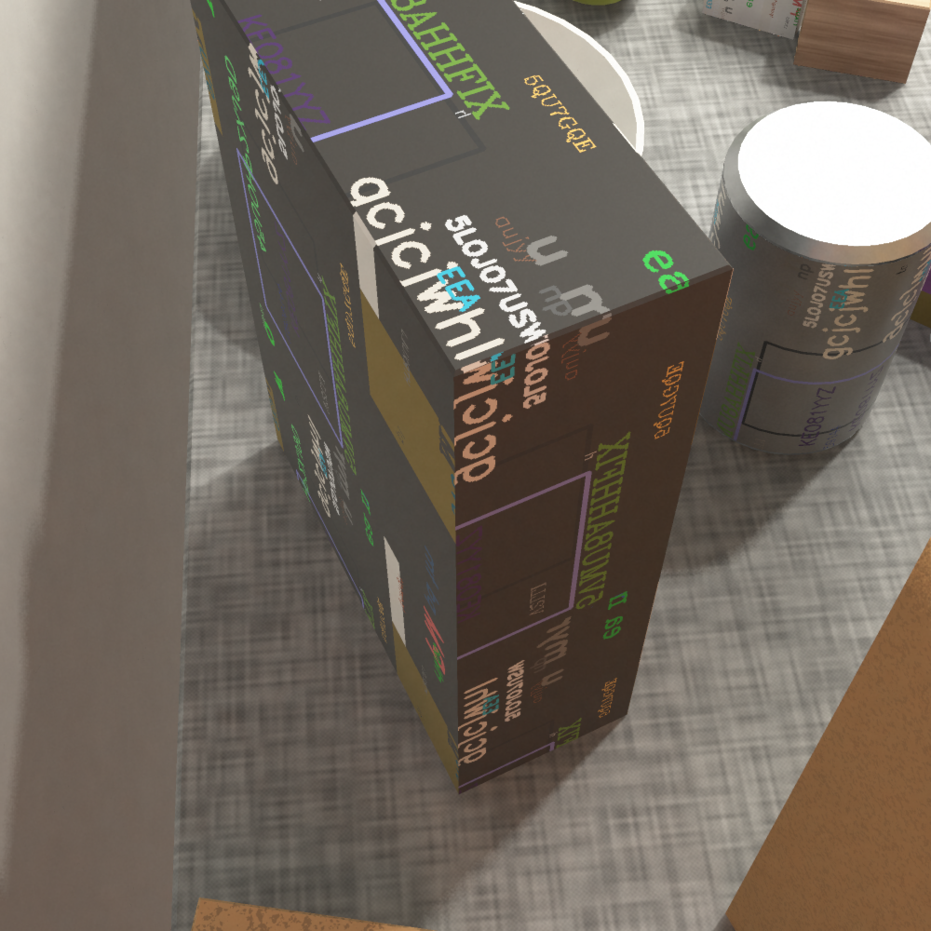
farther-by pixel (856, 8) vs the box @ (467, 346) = 0.342 m
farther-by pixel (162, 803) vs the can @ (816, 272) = 0.561 m
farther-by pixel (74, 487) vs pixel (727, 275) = 0.520 m
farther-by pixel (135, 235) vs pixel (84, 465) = 0.228 m
